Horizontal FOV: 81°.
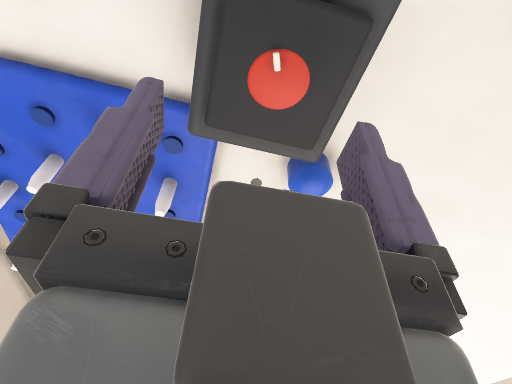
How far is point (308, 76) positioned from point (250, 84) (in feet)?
0.121

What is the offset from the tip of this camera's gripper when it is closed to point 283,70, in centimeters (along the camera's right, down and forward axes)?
(1.6, -4.1, 3.2)

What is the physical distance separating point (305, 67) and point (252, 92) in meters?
0.037

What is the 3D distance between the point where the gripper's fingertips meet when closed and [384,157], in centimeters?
6.3

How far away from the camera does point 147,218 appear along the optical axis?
0.239ft

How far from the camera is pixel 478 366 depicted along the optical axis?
33.44 inches

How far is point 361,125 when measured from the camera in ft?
0.484

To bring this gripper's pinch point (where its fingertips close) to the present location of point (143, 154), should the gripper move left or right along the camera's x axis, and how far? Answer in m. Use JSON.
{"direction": "left", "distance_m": 0.048}

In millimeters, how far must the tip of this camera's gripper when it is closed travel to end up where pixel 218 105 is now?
62

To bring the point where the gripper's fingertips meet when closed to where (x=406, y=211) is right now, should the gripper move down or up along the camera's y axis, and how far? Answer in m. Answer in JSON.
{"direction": "down", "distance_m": 0.042}

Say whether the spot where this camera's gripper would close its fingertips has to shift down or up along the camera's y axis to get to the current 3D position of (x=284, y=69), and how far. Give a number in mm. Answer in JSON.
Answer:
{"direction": "up", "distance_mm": 41}

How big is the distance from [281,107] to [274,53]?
1.47 inches

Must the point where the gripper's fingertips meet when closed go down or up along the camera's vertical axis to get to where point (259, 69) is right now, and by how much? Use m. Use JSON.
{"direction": "up", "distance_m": 0.042}

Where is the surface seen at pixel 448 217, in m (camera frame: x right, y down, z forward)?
(0.264, 0.035, 0.413)

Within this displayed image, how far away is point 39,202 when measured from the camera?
0.260ft

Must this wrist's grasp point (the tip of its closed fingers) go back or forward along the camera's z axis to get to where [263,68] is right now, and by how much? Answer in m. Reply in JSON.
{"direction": "forward", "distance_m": 0.032}

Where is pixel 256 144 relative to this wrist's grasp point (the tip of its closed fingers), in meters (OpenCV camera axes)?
(-0.001, -0.003, 0.082)

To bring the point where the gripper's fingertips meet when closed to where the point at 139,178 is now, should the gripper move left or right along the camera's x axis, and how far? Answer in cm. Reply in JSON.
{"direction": "left", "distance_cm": 4.9}

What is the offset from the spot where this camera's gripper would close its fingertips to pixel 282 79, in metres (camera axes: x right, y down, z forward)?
(0.015, -0.037, 0.036)

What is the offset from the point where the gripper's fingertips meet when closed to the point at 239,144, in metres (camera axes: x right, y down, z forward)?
(-0.014, -0.003, 0.083)
